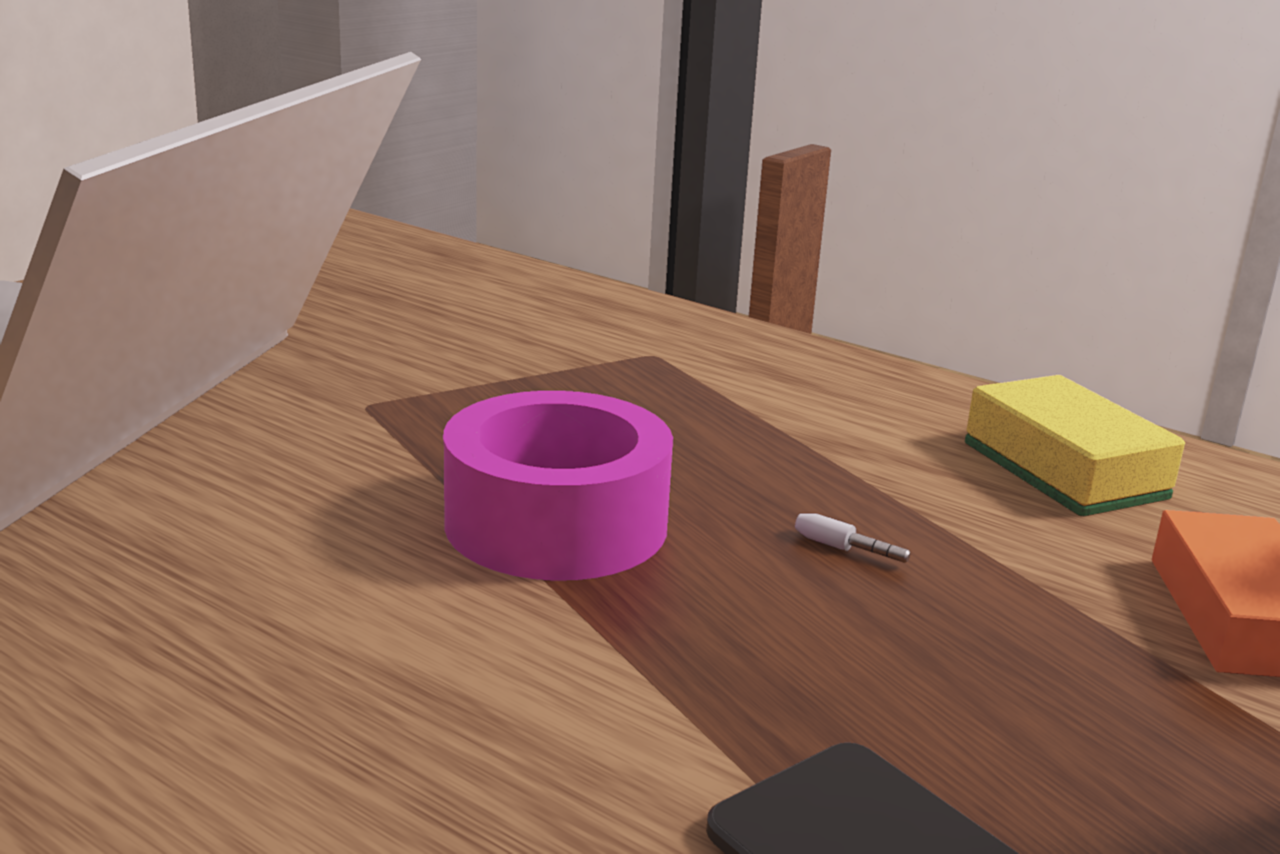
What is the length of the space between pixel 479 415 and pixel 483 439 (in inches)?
0.50

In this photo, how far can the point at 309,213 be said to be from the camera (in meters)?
0.764

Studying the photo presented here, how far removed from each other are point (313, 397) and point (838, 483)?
30.8 cm

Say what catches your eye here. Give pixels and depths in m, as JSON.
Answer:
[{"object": "box", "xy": [1225, 585], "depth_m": 0.576}, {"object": "sponge", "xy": [1074, 444], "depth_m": 0.691}]

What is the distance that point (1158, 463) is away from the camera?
700mm

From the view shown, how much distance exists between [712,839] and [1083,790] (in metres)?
0.142

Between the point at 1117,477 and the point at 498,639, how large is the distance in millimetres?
337

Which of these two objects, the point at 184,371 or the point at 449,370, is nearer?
the point at 184,371

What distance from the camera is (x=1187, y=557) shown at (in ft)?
1.988

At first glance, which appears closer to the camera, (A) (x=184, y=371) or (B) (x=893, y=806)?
(B) (x=893, y=806)

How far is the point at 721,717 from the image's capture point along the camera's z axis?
0.519m

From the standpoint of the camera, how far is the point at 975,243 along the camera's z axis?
3.283 m

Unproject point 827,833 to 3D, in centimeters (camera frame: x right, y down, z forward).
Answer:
(6.3, 13.6, 44.9)

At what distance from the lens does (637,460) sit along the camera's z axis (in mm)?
615

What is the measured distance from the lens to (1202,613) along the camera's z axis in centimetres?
58.4

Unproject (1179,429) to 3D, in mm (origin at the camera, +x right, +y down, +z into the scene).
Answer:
(1256, 6, 3128)

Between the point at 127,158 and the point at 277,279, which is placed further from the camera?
the point at 277,279

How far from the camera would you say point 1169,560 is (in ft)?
2.061
